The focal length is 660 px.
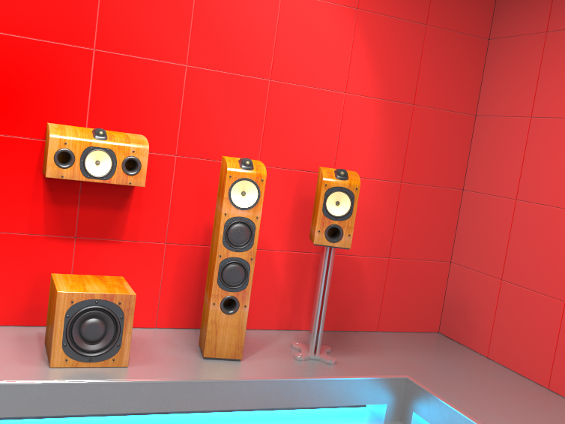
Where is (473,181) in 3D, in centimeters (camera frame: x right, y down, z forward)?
(126, -20, 445)

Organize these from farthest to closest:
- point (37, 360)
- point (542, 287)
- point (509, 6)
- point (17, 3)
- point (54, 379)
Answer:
point (509, 6), point (542, 287), point (17, 3), point (37, 360), point (54, 379)

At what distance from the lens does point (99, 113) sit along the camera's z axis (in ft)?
11.5

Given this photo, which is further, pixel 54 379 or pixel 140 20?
pixel 140 20

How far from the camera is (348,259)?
4.25 m

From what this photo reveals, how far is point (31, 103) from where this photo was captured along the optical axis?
337cm

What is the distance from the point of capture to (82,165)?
3.29 m

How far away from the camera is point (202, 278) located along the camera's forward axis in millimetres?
3882

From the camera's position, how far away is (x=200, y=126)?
3.74m

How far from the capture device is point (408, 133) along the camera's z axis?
4292 mm

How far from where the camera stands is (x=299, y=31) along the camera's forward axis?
3892 mm

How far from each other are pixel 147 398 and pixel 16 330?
35.8 inches

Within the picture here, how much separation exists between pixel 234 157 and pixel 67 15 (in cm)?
117

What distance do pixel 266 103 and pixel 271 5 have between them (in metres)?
0.55

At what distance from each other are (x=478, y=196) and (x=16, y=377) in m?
3.00

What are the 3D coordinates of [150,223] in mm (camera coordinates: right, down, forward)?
(-739, 63, 3710)

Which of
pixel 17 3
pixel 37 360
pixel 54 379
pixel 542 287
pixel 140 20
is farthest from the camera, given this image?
pixel 542 287

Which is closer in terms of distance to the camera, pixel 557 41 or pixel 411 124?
pixel 557 41

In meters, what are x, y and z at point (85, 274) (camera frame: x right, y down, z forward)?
(-1.08, 0.34, 3.60)

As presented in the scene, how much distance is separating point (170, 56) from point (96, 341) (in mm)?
1566

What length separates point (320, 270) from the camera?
144 inches

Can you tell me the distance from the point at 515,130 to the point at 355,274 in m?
1.33

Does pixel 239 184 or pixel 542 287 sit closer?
pixel 239 184
